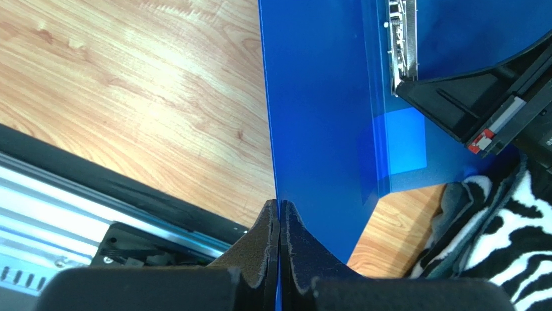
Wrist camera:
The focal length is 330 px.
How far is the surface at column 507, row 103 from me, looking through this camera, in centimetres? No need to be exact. 24
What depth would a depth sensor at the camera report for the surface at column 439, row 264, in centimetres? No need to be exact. 37
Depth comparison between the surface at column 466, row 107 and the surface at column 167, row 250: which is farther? surface at column 167, row 250
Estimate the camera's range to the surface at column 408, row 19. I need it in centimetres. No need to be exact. 30
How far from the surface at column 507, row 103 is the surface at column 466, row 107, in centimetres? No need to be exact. 3
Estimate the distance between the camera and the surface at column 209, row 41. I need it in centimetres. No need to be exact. 29
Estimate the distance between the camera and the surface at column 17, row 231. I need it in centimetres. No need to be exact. 31
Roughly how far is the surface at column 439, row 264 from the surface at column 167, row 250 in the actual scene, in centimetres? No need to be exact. 31
